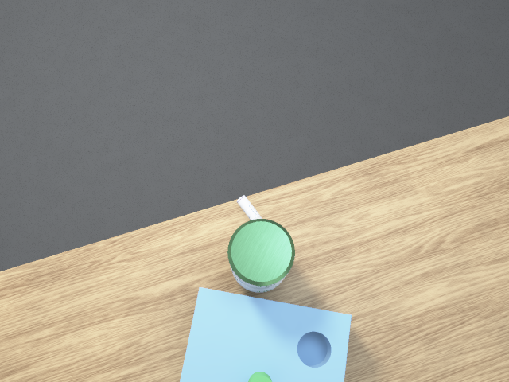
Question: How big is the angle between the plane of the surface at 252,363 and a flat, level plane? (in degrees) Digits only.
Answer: 0

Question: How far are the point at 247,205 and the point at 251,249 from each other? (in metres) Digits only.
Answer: 0.121

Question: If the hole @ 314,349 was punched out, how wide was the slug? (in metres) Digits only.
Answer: 0.039

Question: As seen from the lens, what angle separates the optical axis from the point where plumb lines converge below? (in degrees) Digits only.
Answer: 17

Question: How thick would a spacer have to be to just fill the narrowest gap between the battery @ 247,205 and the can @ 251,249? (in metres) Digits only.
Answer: 0.007

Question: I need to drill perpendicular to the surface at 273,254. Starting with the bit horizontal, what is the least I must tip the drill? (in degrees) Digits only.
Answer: 90

